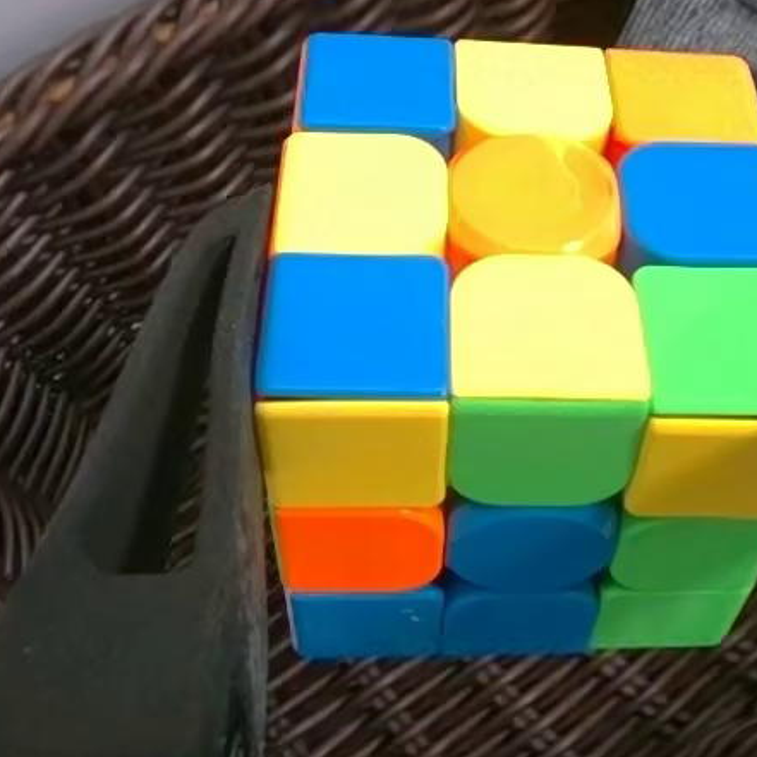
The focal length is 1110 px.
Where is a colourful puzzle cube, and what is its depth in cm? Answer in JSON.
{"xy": [550, 390], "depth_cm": 11.1}
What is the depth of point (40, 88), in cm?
19.2
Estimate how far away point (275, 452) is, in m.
0.113
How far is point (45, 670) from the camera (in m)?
0.077
